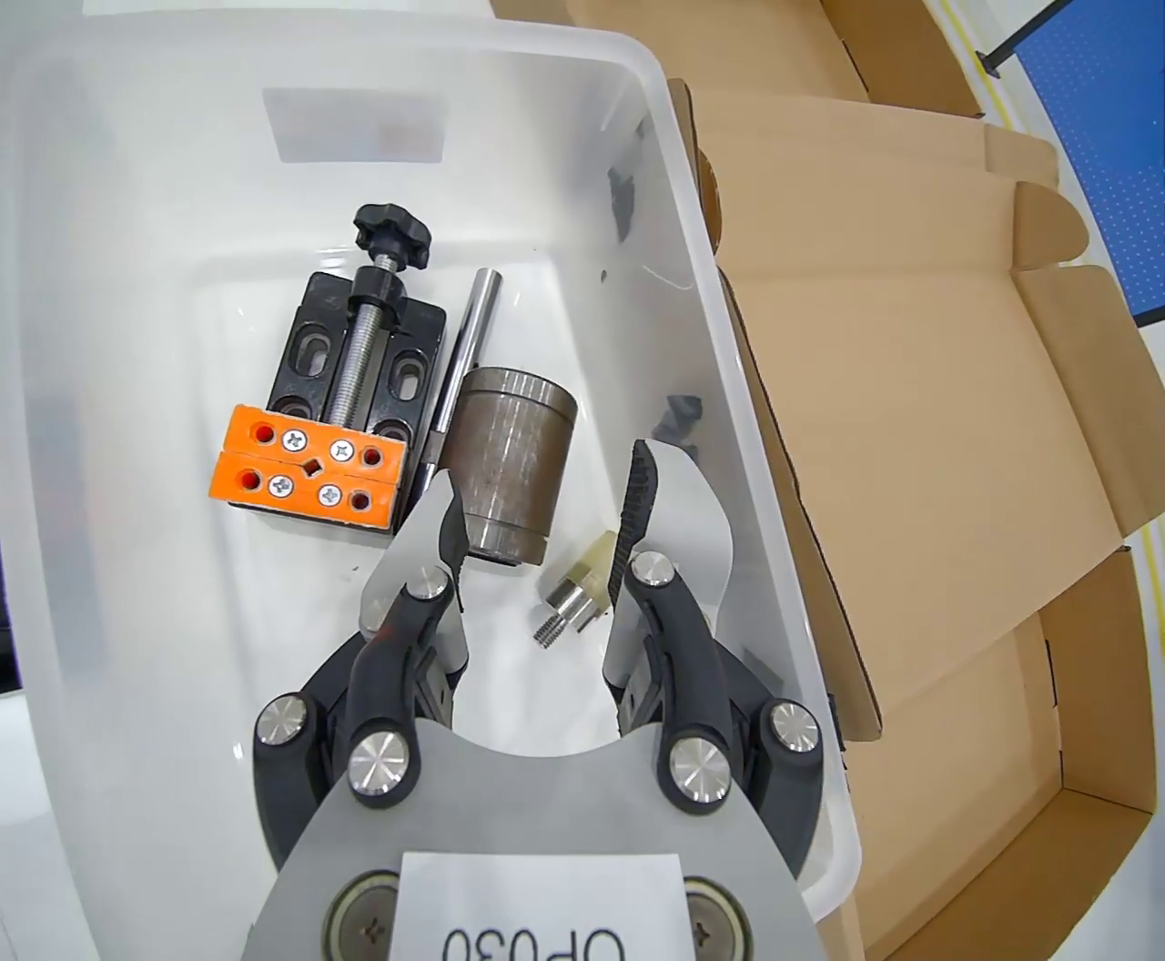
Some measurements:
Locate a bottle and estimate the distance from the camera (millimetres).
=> not visible
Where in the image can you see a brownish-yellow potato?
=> not found
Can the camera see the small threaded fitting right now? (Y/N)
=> Y
